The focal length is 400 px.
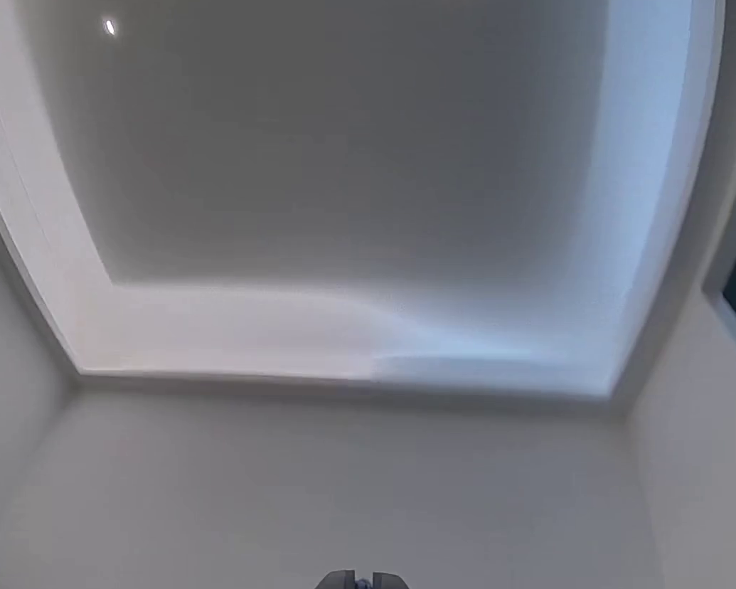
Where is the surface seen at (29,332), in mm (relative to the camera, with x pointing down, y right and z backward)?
(86, -1991, -1860)

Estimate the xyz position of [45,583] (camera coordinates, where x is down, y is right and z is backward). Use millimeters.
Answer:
(1183, -1507, -1106)

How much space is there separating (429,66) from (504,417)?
1.554 meters

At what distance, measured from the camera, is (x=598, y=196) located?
1.509 m

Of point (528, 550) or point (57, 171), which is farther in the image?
point (57, 171)

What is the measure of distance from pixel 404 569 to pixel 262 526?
60.8cm

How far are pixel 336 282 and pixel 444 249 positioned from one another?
1.716 feet

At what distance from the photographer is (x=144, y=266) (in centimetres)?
196.4

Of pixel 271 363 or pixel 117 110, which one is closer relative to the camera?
pixel 117 110

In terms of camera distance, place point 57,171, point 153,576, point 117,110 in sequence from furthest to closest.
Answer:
point 57,171, point 117,110, point 153,576

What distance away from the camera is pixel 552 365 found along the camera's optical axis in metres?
1.952

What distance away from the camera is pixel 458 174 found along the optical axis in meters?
1.554

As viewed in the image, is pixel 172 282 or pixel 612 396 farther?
pixel 172 282

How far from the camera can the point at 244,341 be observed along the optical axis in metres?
2.156

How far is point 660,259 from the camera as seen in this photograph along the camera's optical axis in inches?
53.16

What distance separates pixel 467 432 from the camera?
69.06 inches

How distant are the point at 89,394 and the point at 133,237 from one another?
108.6 cm

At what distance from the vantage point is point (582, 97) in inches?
51.87

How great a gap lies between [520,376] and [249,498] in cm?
142.3

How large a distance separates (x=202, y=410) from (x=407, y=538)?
49.70 inches

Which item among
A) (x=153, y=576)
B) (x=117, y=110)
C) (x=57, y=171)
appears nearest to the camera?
(x=153, y=576)

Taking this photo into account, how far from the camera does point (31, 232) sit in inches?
70.77

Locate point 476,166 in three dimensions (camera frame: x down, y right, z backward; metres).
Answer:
(-0.513, 0.412, -1.528)
